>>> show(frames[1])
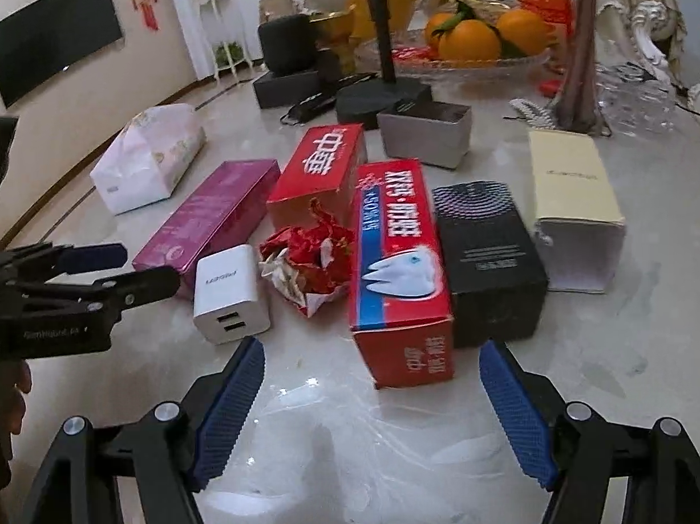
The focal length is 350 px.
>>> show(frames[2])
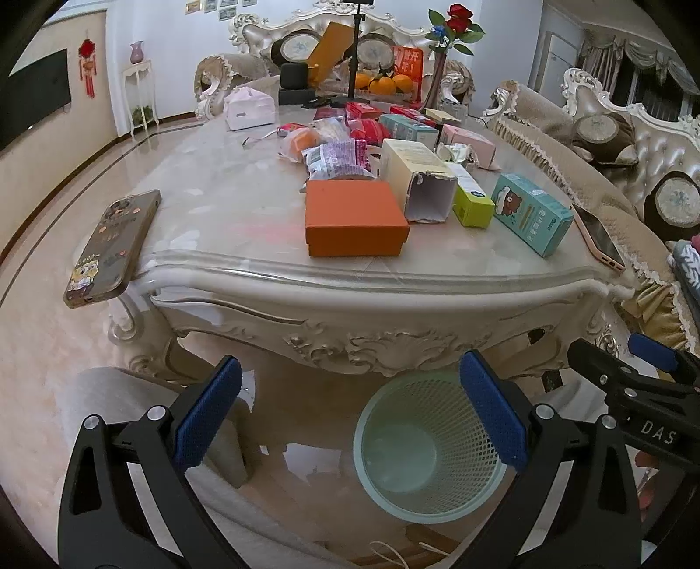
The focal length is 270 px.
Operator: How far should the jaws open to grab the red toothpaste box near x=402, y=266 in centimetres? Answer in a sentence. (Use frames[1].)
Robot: I'd say 3.4 cm.
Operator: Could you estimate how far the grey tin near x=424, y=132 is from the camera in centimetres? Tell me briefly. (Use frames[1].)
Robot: 25.0 cm or so.
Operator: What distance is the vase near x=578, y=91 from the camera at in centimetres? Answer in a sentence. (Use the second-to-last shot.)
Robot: I'd say 26.8 cm.
